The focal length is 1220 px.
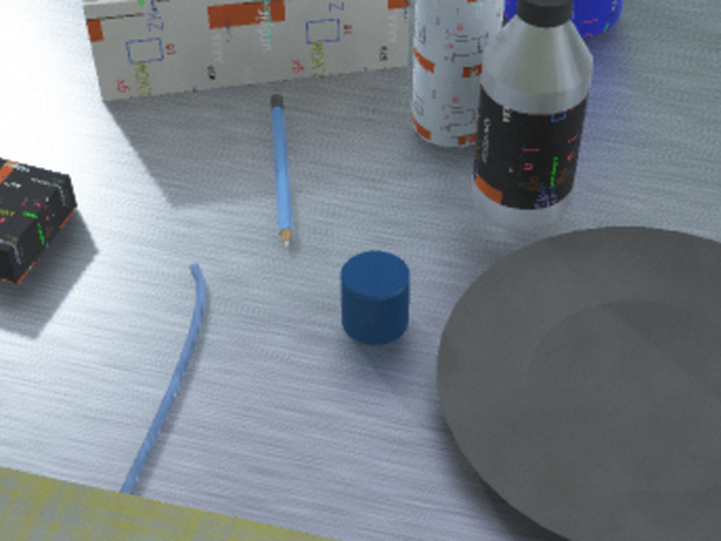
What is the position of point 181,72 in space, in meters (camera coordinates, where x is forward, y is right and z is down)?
(0.827, -0.120, -0.132)

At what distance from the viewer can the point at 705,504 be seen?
0.595 m

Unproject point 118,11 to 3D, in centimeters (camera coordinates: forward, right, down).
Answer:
(78.6, -15.3, -16.4)

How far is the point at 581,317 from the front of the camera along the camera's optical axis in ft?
2.255

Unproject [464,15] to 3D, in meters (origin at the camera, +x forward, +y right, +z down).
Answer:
(0.720, 0.060, -0.148)

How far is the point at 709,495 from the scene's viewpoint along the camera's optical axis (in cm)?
60.0

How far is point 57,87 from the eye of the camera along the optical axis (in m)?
0.844

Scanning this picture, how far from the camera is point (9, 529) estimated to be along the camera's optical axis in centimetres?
22.3

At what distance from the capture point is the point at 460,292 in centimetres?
70.7

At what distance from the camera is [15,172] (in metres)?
0.741

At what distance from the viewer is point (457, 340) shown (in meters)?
0.662

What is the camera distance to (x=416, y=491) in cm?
61.0
